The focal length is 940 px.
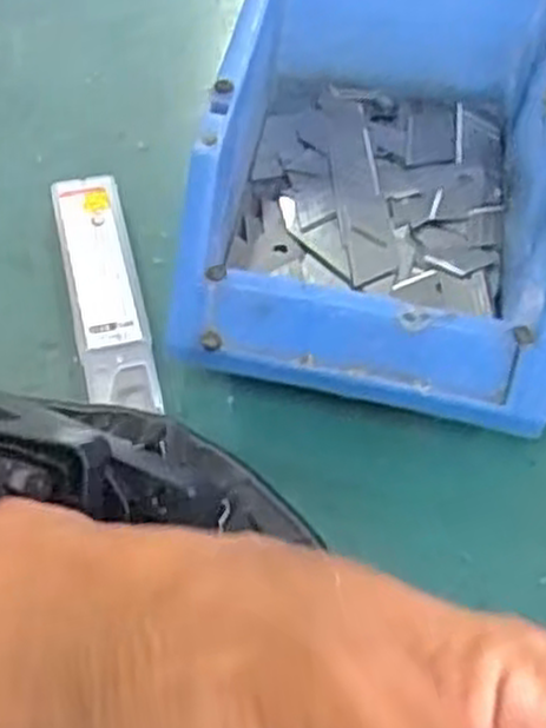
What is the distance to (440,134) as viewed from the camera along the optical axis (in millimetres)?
389

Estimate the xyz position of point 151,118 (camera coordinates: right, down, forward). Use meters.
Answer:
(-0.051, -0.104, 0.383)

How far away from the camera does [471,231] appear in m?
0.358

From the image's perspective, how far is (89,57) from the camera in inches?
15.77

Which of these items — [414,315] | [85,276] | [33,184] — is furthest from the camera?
[33,184]

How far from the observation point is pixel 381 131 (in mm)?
389

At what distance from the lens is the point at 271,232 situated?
350mm

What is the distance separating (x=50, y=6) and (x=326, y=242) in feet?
0.608

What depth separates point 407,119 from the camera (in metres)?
0.395

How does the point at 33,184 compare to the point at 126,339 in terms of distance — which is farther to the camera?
the point at 33,184

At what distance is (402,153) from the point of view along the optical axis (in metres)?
0.382

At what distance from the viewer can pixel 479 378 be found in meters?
0.290

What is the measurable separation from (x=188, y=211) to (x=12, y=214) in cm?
10.7

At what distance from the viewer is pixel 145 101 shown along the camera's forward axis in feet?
1.271

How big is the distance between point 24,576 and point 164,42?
313 millimetres

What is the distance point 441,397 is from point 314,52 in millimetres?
180

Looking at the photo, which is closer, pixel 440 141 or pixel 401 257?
pixel 401 257

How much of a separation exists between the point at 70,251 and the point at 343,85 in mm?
149

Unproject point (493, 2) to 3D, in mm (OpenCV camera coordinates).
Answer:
(86, -142, 367)

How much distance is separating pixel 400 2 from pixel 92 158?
0.458 ft

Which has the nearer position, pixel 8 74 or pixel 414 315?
pixel 414 315

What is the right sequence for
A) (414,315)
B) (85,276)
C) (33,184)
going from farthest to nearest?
(33,184) → (85,276) → (414,315)

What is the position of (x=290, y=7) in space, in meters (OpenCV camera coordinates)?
(0.008, -0.147, 0.376)
